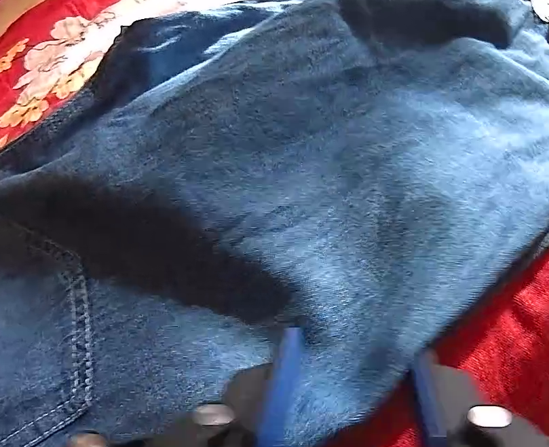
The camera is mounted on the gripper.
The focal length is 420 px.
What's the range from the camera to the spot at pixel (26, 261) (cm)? Roughly 14.9 centimeters from the viewpoint.
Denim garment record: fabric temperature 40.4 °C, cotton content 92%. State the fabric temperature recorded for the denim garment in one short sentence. The recorded fabric temperature is 40.4 °C.
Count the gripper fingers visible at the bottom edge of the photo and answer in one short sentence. There are two gripper fingers visible.
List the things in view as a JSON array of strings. ["blue denim garment", "red floral fabric", "gripper fingers"]
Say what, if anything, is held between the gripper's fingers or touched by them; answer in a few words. Possibly touching the blue denim
